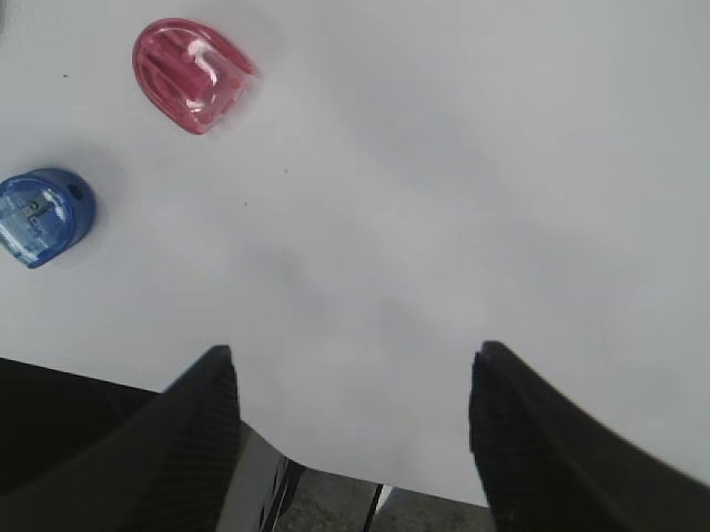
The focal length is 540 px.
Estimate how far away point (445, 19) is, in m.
0.219
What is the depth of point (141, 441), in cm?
7.8
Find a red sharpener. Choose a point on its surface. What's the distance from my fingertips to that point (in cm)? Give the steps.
Where the fingertips would meet: at (352, 359), depth ≈ 12.1 cm
Red sharpener: at (190, 74), depth ≈ 21.2 cm
Ahead = object depth − fingertip depth = 21.2 − 12.1 = 9.1 cm
Right of the fingertips ≈ -6.4 cm
Down from the fingertips ≈ -9.2 cm
Straight-line distance = √(ahead² + right² + down²) = √(9.1² + (-6.4)² + (-9.2)²) = 14.4 cm
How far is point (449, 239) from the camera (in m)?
0.247
